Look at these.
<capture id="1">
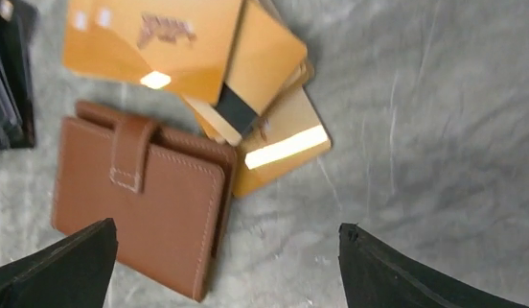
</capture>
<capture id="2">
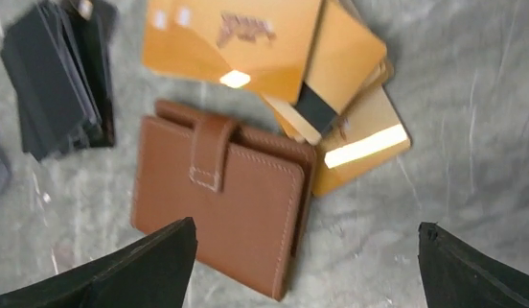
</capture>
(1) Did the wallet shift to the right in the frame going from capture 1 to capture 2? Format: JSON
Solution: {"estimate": "yes"}
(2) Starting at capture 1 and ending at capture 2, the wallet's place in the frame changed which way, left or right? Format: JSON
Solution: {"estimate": "right"}
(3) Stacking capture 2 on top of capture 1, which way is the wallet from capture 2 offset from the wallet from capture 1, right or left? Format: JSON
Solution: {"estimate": "right"}
